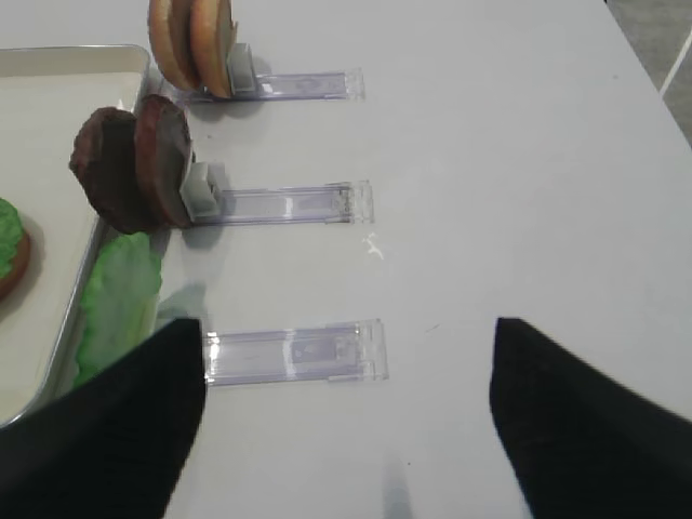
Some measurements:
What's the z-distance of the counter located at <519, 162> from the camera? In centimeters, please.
44.0 cm.
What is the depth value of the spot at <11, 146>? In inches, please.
Depth: 18.1 in.
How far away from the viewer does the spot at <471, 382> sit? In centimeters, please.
I'd estimate 32.8 cm.
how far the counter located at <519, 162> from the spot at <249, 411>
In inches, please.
The distance is about 11.4 in.
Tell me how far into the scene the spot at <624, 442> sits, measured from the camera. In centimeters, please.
Roughly 7.0 cm from the viewpoint.
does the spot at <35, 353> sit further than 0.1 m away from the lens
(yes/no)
yes
